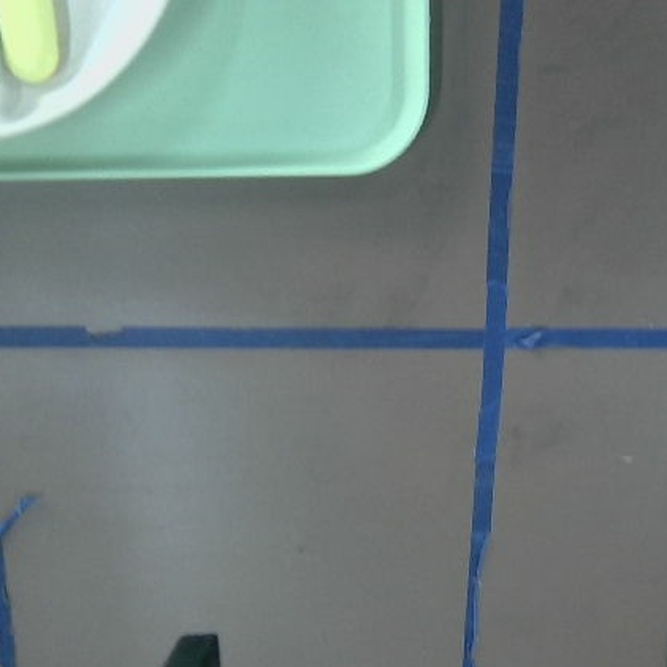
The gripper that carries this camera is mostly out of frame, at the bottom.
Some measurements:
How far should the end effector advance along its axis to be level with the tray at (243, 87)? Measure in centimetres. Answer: 16.9cm ahead.
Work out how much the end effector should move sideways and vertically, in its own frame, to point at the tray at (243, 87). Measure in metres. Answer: Go 0.074m left and 0.166m up.
